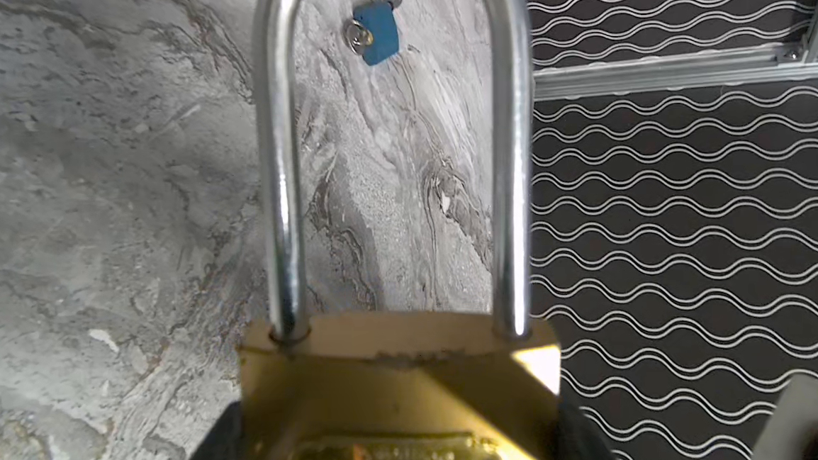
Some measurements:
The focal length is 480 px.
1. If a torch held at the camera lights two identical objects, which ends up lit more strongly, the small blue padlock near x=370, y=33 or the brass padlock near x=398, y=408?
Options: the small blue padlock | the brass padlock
the brass padlock
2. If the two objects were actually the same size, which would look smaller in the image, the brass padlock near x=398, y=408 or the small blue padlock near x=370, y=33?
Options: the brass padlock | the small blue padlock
the small blue padlock
